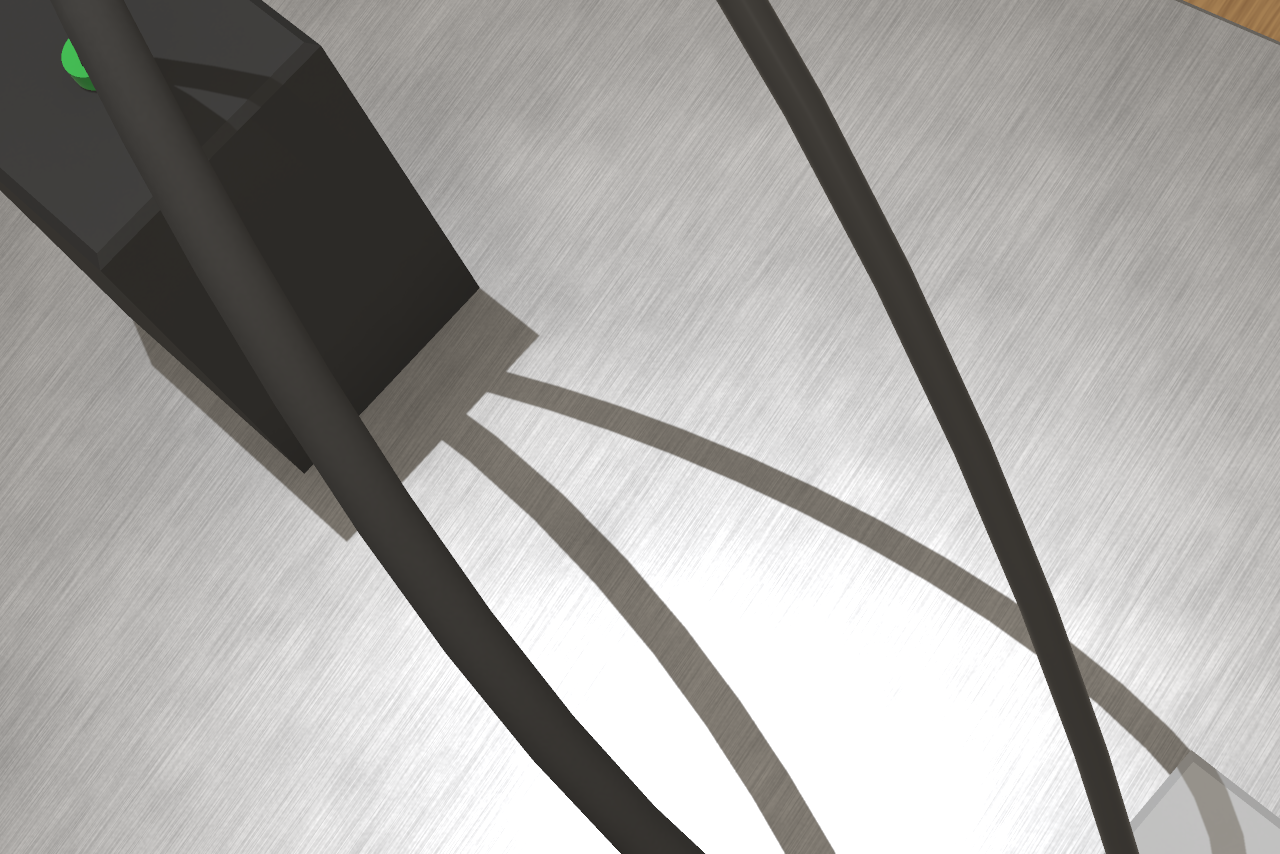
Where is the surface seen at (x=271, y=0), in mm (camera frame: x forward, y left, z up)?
(580, 99, 115)

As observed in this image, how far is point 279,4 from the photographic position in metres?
0.58

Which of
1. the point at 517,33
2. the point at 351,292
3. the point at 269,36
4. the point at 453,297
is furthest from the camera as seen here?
the point at 517,33

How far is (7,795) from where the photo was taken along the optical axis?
0.51m

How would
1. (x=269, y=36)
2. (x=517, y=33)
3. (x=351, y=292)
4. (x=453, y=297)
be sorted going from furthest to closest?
1. (x=517, y=33)
2. (x=453, y=297)
3. (x=351, y=292)
4. (x=269, y=36)

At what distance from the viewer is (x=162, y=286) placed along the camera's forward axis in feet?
1.44

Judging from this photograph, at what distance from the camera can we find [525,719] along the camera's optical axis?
10.54 inches

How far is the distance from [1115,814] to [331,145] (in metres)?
0.21

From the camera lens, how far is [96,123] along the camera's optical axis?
1.417ft

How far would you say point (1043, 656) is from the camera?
12.59 inches

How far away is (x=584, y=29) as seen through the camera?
0.55 m

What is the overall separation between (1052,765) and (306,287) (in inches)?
7.54

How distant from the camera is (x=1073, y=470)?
0.48 metres

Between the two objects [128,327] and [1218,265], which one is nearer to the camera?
[1218,265]

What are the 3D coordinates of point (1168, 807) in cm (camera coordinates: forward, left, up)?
(41.1, -10.1, -7.3)

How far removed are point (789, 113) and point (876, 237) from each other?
0.82 inches

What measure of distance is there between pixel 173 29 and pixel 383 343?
0.10 meters

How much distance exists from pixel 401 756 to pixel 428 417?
8.3 centimetres

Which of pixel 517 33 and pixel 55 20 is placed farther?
pixel 517 33

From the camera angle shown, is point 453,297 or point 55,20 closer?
point 55,20

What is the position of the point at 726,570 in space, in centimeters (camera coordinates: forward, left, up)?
(48.9, -2.0, -3.3)

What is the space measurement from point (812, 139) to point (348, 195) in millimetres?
222

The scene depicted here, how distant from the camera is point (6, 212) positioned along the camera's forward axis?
1.877ft
